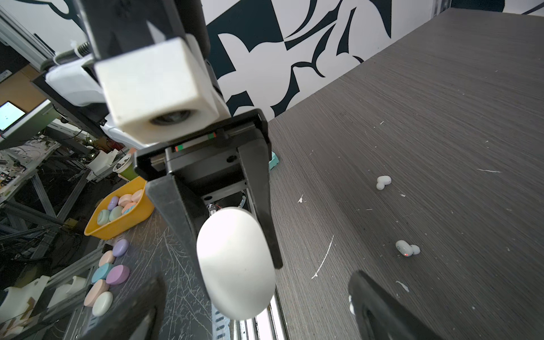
measured distance the spot at pixel <267, 24> to the earbuds at <383, 182> ... 495 millimeters
depth reading for the spot at pixel <139, 318> ... 72 millimeters
the spot at pixel <408, 11> vs the earbuds at <383, 182> closest ... The earbuds at <383, 182>
